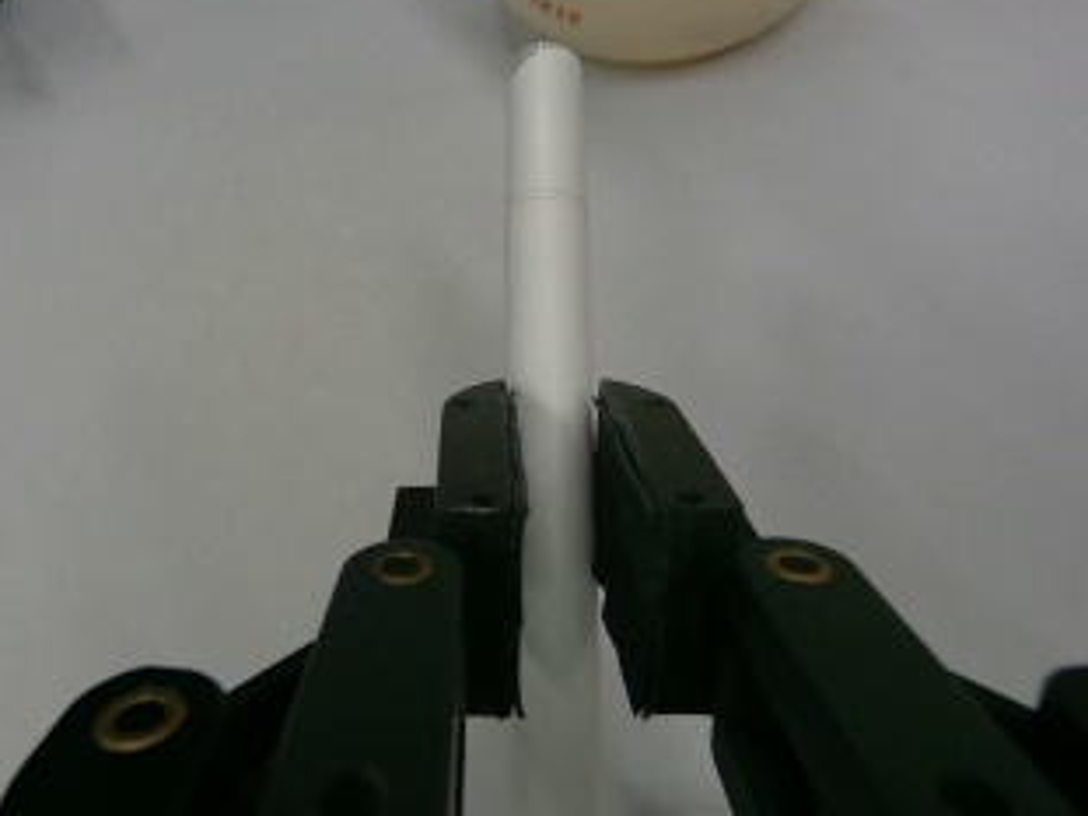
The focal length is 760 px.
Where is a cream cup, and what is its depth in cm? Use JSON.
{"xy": [655, 19], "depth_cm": 20.5}
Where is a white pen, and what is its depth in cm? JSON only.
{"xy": [547, 239], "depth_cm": 9.8}
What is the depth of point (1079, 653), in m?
0.138
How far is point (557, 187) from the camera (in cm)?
10.1
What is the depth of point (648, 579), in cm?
7.3
